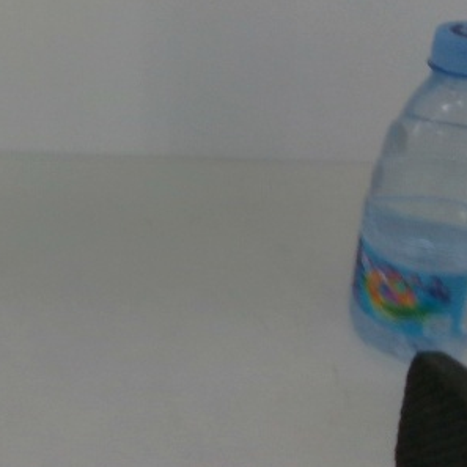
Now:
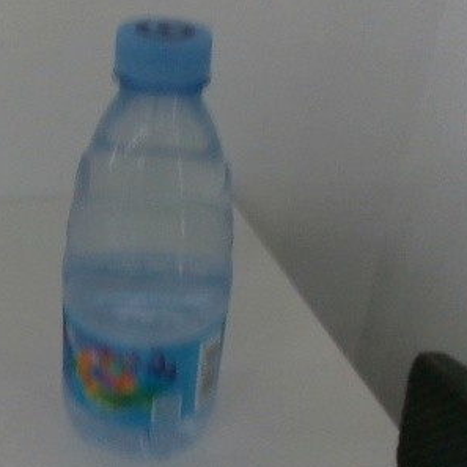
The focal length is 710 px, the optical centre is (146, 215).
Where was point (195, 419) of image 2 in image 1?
[462, 337]
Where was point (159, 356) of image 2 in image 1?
[437, 281]
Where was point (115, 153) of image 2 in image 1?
[423, 122]
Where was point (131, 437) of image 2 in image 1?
[404, 343]
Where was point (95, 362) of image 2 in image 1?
[383, 279]
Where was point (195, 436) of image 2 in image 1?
[457, 354]
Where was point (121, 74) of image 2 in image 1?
[432, 63]
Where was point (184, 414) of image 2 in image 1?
[453, 331]
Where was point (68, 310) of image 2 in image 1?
[366, 240]
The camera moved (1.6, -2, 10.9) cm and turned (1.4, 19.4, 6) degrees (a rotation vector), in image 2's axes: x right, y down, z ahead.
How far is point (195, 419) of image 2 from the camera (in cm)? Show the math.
In image 1: (462, 337)
Lens distortion: small
With the camera's turn undone = (462, 337) rotated by (-1.4, -19.4, -6) degrees = (215, 325)
Parallax in y = 325 - 419 = -94 px
Pixels from centre = 325 - 215 = 110 px
Depth = (focal length * move down - pixels from centre * move ahead) / parallax = (710 * (-2) - 110 * 10.9) / (-94) = (-1420 - 1199) / (-94) = -2619 / (-94) = 27.9 cm
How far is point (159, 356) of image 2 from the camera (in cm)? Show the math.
In image 1: (437, 281)
Lens distortion: small
With the camera's turn undone = (437, 281) rotated by (-1.4, -19.4, -6) degrees = (188, 277)
Parallax in y = 277 - 356 = -79 px
Pixels from centre = 277 - 215 = 62 px
Depth = (focal length * move down - pixels from centre * move ahead) / parallax = (710 * (-2) - 62 * 10.9) / (-79) = (-1420 - 675.8) / (-79) = -2095.8 / (-79) = 26.5 cm
